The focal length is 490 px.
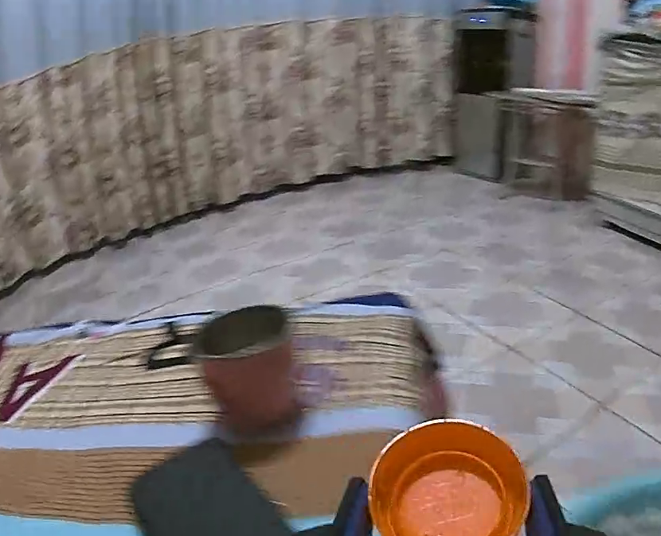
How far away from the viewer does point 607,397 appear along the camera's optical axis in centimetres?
96.3

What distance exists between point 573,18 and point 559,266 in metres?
1.59

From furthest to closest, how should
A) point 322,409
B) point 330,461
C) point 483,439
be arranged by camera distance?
1. point 322,409
2. point 330,461
3. point 483,439

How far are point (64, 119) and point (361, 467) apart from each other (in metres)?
2.31

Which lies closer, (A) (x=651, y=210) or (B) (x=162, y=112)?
(A) (x=651, y=210)

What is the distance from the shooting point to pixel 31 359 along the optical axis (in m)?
0.48

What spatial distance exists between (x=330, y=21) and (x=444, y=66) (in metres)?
0.78

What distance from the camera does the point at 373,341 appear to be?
42.6cm

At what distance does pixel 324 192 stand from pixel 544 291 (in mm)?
1483

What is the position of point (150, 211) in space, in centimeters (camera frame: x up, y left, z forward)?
(31.2, 91.5, 236.8)

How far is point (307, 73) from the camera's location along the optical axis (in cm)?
252.2

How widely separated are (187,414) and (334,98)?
99.18 inches

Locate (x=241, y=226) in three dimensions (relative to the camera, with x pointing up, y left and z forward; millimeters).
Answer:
(204, 424, 2306)

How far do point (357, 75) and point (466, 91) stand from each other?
2.110 ft

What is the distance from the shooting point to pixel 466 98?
2.70 metres

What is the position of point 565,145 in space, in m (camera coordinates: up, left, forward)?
(0.693, -1.186, 2.320)

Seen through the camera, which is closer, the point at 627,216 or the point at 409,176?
the point at 627,216

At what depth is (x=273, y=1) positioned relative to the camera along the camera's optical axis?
2276 millimetres

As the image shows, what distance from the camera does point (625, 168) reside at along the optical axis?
1.74 meters

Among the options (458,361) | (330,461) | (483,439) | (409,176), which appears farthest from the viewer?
(409,176)

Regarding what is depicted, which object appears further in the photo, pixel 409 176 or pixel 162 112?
pixel 409 176

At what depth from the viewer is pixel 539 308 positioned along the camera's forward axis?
4.447 ft

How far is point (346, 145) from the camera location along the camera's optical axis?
2.78 m
